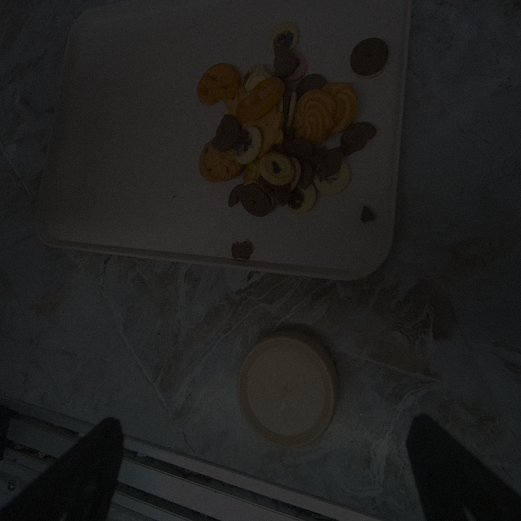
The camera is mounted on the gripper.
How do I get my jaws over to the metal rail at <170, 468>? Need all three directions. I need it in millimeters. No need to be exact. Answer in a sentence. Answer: Along the gripper's own axes, the metal rail at <170, 468> is offset from the fingertips by 91 mm left, 196 mm down and 105 mm forward.
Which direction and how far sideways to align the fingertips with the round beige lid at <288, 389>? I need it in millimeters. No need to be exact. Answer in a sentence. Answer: With respect to the gripper tips, the lateral displacement of the round beige lid at <288, 389> is 16 mm right.
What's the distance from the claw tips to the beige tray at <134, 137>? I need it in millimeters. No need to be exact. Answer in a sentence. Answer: The Euclidean distance from the gripper fingertips to the beige tray at <134, 137> is 326 mm.
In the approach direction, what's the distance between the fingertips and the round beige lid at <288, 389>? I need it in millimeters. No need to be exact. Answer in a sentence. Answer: In the pointing direction, the distance still to close between the jaws and the round beige lid at <288, 389> is 107 mm.
